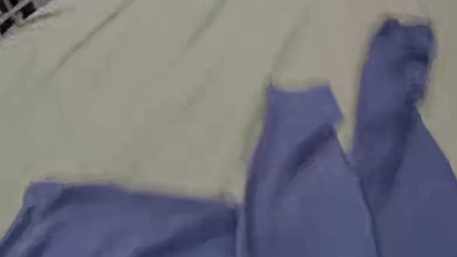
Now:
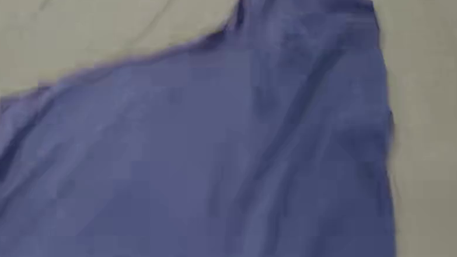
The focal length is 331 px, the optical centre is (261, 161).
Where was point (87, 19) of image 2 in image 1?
[104, 98]
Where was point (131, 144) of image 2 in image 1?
out of view
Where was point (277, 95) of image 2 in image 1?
[309, 249]
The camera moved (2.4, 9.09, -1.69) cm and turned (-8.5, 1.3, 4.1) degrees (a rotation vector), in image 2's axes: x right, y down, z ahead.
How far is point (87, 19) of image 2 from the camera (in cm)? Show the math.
In image 1: (104, 98)
Lens distortion: too large to triangulate
Depth by eye ≈ 49.8 cm
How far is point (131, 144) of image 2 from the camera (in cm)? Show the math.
In image 1: out of view, so can't triangulate
Depth by eye ≈ 31.0 cm
